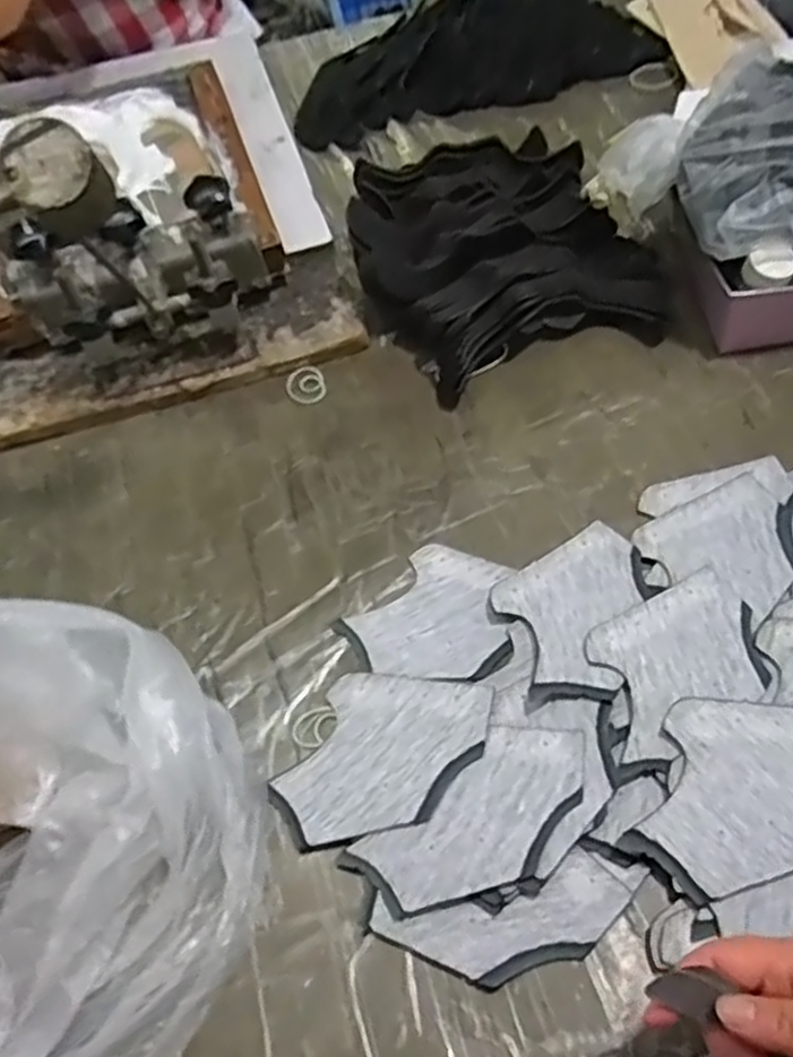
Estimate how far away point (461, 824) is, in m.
0.450
